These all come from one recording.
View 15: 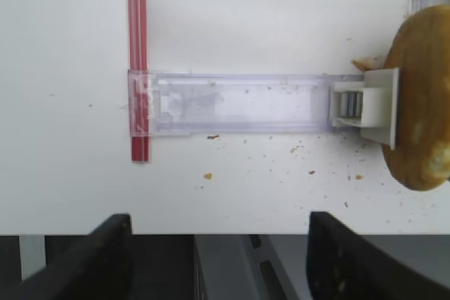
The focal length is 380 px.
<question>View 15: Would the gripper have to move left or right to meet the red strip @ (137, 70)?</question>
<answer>left</answer>
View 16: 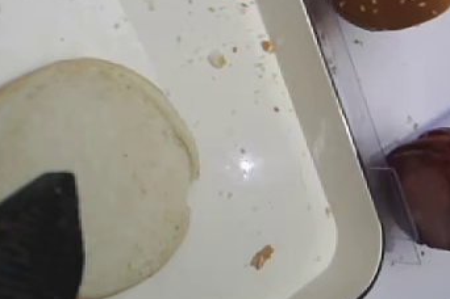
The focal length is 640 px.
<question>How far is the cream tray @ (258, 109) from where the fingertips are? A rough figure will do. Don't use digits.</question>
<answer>nineteen centimetres</answer>
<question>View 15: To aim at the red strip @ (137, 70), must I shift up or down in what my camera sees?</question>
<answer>up</answer>
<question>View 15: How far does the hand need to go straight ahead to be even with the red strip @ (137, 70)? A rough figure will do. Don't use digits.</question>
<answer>twelve centimetres</answer>
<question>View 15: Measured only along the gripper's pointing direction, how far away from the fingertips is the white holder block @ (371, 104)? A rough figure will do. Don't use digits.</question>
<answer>eight centimetres</answer>
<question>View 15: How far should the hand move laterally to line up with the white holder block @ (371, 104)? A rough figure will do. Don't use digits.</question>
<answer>right by eight centimetres</answer>
